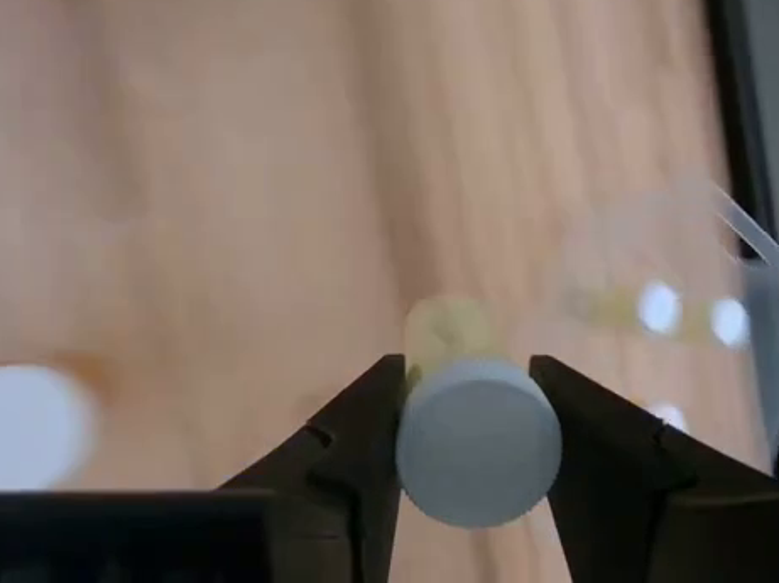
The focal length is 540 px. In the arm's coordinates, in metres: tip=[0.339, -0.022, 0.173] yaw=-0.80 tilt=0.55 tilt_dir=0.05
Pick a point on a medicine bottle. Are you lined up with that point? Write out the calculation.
Medicine bottle: pixel (477, 435)
Spot straight below the gripper: (311, 333)
Error right in the image ≈ -0.012 m (measured parallel to the ground, though from here the point appears right of the landing spot)
Error up in the image ≈ -0.005 m
Image right, in the arm's axes = (cos(yaw), sin(yaw)) = (cos(-0.80), sin(-0.80)) = (0.697, -0.717)
Image up, in the arm's axes = (-sin(yaw), cos(yaw)) = (0.717, 0.697)
Move = error right · image right + error up · image up = -0.012 · (0.697, -0.717) + (-0.005) · (0.717, 0.697) = (-0.012, 0.005) m
Goal = tip + move = (0.339, -0.022) + (-0.012, 0.005) = (0.327, -0.017) m
Length of the move = √((-0.012)² + 0.005²) = 0.013 m
Lined up (within 0.02 m)? 0.013 < 0.02, so yes
